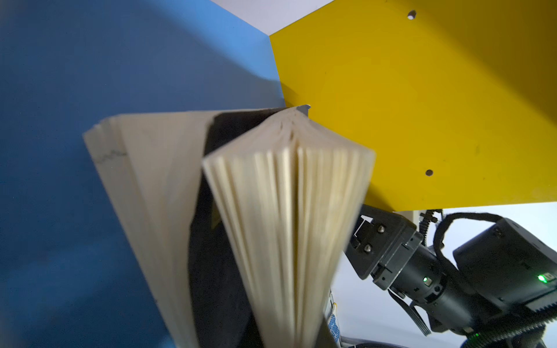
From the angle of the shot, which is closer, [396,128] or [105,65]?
[105,65]

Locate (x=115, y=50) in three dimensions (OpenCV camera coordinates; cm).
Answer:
(-6.4, -4.3, 7.5)

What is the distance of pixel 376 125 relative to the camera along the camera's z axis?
18.8cm

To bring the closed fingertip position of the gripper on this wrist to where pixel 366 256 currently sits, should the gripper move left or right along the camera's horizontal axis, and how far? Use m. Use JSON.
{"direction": "right", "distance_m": 0.079}

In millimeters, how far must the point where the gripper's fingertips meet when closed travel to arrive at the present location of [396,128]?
164

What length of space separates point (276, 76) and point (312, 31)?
0.164ft

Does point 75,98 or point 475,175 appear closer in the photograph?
point 75,98

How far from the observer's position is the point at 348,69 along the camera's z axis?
18.2cm

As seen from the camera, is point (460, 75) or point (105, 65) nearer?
point (105, 65)

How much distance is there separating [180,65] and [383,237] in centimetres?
19.6

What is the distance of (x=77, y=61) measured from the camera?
6.5 centimetres

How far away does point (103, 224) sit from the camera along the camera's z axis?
0.219 ft

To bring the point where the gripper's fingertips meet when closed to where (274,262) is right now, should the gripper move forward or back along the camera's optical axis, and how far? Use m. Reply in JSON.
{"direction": "back", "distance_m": 0.037}

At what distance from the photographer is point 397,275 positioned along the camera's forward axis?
184mm

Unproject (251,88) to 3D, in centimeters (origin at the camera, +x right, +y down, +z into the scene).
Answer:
(-2.5, -6.4, 16.2)

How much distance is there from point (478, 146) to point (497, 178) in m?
0.029

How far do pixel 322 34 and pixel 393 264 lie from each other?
0.209 meters

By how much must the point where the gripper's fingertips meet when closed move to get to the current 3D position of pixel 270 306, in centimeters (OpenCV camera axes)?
(-0.3, -1.3, -3.5)

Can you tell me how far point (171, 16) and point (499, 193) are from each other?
0.265 m

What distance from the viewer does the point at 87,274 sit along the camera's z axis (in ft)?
0.205

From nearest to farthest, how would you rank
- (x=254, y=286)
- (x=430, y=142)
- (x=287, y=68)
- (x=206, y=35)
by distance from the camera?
(x=254, y=286)
(x=206, y=35)
(x=430, y=142)
(x=287, y=68)

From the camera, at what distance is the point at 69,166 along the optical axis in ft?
0.199

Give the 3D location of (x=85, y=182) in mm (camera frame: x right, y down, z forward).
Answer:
(-64, 3, 64)

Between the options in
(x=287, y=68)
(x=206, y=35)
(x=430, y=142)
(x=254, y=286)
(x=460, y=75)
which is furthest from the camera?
(x=287, y=68)

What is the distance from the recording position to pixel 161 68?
0.091 m

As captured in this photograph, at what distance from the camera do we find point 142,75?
83 millimetres

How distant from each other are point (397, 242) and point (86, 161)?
209 mm
